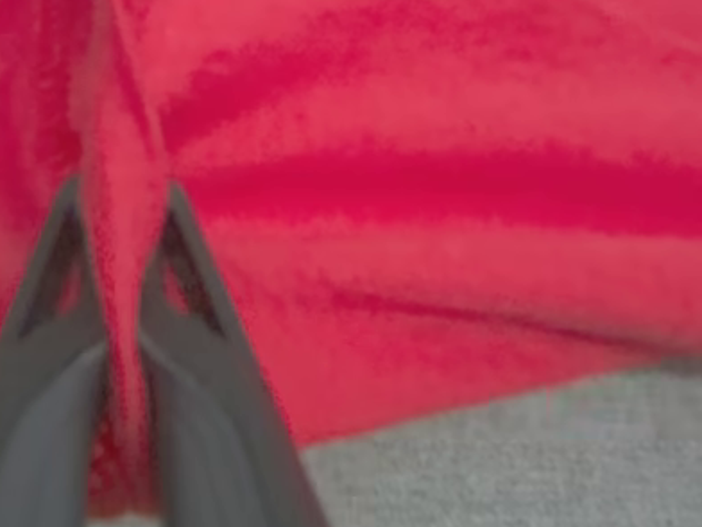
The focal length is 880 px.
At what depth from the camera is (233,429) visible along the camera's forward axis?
71mm

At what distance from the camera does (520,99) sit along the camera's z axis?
150 millimetres

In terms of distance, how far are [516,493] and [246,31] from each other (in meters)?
0.081

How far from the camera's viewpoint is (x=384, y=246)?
141mm

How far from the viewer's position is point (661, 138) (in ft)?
0.521

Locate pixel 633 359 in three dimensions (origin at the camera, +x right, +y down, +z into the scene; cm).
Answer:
(4.6, 1.5, 16.4)

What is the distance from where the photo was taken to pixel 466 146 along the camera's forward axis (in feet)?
0.471

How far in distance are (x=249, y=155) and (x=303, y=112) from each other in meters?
0.012

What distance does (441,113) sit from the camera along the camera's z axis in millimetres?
143

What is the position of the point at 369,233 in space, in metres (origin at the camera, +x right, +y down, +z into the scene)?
(0.003, -0.005, 0.141)

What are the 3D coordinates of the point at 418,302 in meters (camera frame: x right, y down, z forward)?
(0.010, 0.006, 0.144)

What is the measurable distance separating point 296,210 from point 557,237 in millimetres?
45

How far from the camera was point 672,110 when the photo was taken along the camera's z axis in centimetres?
16.1

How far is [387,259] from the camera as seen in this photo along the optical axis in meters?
0.140

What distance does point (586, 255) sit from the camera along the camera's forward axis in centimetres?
15.5
